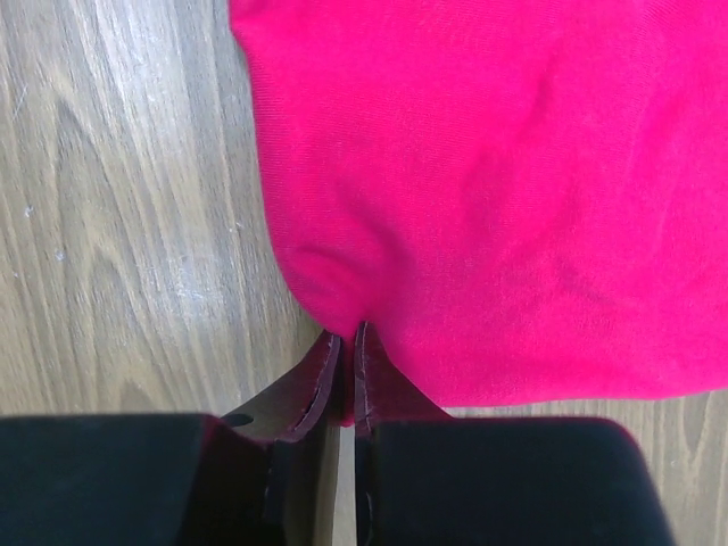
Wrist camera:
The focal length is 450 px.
Which object lies further away from the lens, the spot at (232, 332) or the spot at (379, 42)?
the spot at (232, 332)
how far away is the spot at (32, 287) from the camera in this shot
[centimeters] Roughly is fine.
14 centimeters
distance from camera to the spot at (143, 206), in centimeters? Roughly is fine.
14 centimeters
Measure the straight-line distance from the spot at (448, 350) to the spot at (32, 287). [centimeters] Roughly is fine.
14 centimeters
